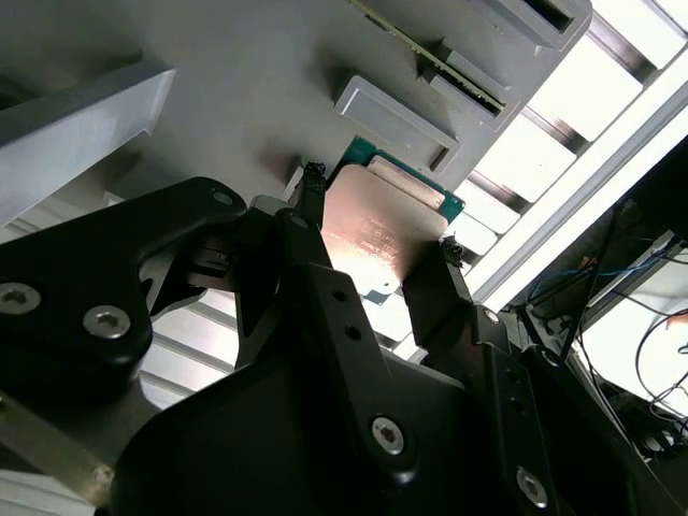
- I'd like the distance from the camera to the point at [98, 338]. Use a full sentence.
- The point at [98, 338] has a depth from the camera of 0.063 m.
- So how far away from us is the cpu at [376, 231] in this picture? Use a full sentence.
- The cpu at [376, 231] is at a depth of 0.150 m.
- Tell which is farther away: the point at [419, 115] or the point at [198, 215]. Use a full sentence.
- Seen from the camera, of the point at [419, 115] and the point at [198, 215] the further one is the point at [419, 115].
- The point at [473, 83]: more than 0.08 m from the lens or not?
- yep
